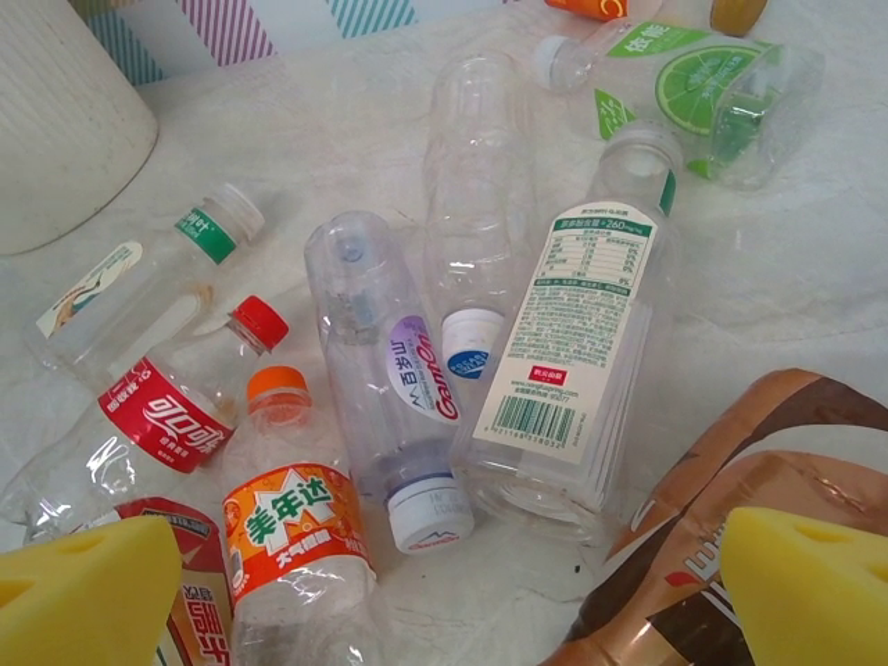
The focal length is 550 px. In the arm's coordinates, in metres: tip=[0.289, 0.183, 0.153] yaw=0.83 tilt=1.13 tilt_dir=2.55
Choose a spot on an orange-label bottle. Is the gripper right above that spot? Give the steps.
Orange-label bottle: pixel (292, 519)
Going straight down, the gripper lands at: (553, 637)
Gap right in the picture: about -0.087 m
Gap up in the picture: about 0.041 m
Picture right, in the arm's axes = (cos(yaw), sin(yaw)) = (cos(0.83), sin(0.83)) = (0.675, 0.738)
Picture up, in the arm's axes = (-sin(yaw), cos(yaw)) = (-0.738, 0.675)
Move = gap right * picture right + gap up * picture up = -0.087 * (0.675, 0.738) + 0.041 * (-0.738, 0.675) = (-0.089, -0.037) m
Goal = tip + move = (0.289, 0.183) + (-0.089, -0.037) = (0.200, 0.146) m
Distance to move = sqrt((-0.089)^2 + (-0.037)^2) = 0.096 m
Lined up (within 0.02 m)? 0.096 >= 0.02, so no
